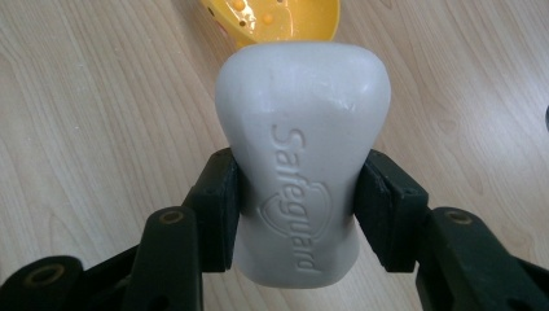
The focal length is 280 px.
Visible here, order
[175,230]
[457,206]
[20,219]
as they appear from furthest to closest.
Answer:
[457,206], [20,219], [175,230]

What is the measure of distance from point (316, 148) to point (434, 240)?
3.6 cm

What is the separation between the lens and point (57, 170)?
0.18 metres

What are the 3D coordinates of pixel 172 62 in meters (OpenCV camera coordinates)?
(-0.073, -0.066, 0.201)

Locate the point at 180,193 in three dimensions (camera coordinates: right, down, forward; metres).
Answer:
(-0.063, 0.026, 0.189)

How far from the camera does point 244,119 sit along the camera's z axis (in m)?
0.08

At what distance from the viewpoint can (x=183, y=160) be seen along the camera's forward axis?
19.2cm

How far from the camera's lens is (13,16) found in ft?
0.64

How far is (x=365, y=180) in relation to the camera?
0.09 m

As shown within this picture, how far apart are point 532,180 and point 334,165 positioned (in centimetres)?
23.0

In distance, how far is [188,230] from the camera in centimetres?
6.4

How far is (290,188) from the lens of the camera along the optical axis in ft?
0.27

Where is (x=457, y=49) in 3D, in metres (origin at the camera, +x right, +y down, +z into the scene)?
(0.151, -0.087, 0.230)

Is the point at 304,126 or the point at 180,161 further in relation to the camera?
the point at 180,161

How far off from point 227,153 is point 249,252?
0.04 meters

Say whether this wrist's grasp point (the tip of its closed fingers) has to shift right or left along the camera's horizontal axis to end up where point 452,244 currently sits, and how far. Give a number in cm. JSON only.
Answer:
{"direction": "right", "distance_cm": 2.9}

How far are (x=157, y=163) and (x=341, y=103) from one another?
15.3 centimetres

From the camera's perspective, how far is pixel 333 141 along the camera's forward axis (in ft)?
0.25

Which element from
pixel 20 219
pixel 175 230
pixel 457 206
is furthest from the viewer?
pixel 457 206

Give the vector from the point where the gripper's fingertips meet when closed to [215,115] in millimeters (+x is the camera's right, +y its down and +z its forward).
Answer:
(-50, -34, 87)

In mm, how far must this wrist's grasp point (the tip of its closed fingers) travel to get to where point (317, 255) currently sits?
34

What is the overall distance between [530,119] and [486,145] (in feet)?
0.15

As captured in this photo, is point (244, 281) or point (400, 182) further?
point (244, 281)

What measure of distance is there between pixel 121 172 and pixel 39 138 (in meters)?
0.06

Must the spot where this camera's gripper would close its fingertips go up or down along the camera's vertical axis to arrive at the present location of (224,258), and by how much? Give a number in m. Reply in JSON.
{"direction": "down", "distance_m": 0.021}

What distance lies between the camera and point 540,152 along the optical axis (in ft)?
0.73

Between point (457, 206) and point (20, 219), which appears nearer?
point (20, 219)
